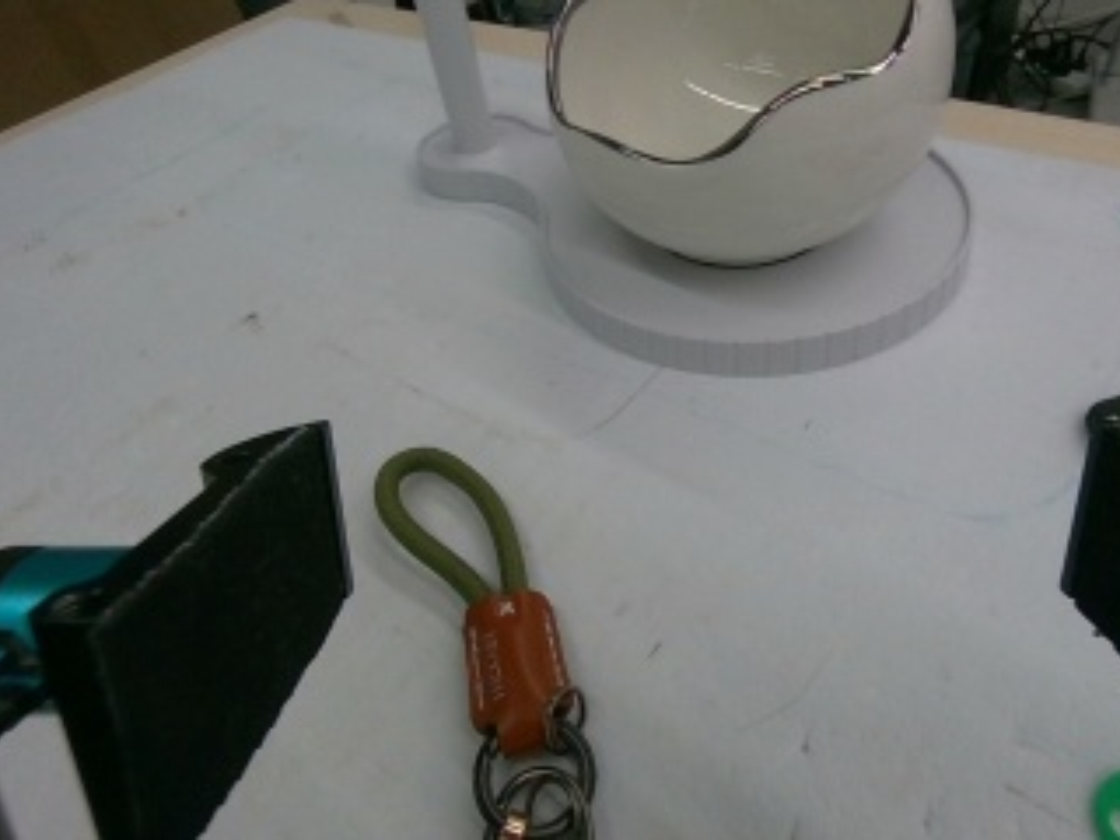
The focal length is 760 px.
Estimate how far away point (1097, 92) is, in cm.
152.9
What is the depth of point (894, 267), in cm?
26.6
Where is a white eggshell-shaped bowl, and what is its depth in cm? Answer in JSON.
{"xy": [712, 106], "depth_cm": 30.5}
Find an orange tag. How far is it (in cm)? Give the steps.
Pixel: (516, 666)
Edge pixels: (511, 592), (523, 753)
Size in the image = sqrt((523 - 511)^2 + (753 - 592)^2) = 161 px
Physical size: about 3.9 cm
Depth = focal length * physical size / size in the image = 760 * 3.9 / 161 = 18.4 cm
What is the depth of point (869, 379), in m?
0.25
